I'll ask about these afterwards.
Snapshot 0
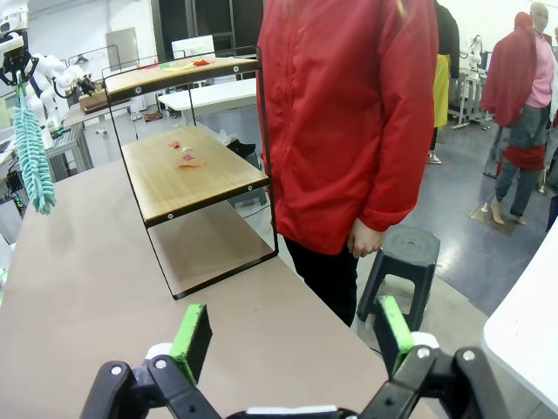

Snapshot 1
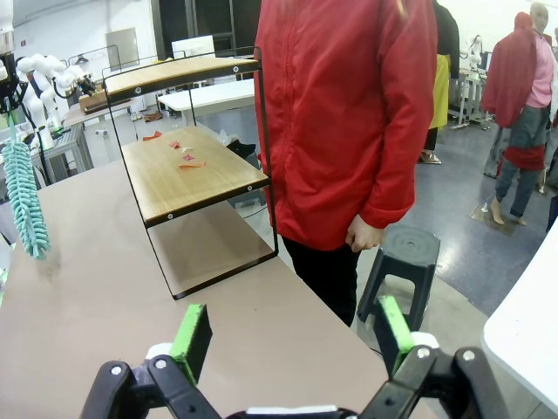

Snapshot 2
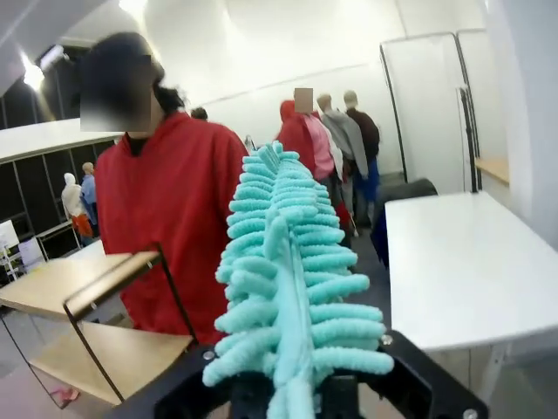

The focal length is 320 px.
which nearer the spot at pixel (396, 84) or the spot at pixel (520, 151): the spot at pixel (520, 151)
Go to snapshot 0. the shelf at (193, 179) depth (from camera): 20.1 inches
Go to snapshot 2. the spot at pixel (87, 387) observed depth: 16.7 inches
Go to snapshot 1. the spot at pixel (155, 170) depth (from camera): 21.9 inches
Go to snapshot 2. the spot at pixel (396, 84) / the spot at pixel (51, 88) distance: 256.7 inches
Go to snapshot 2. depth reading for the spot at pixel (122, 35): 22.8 inches
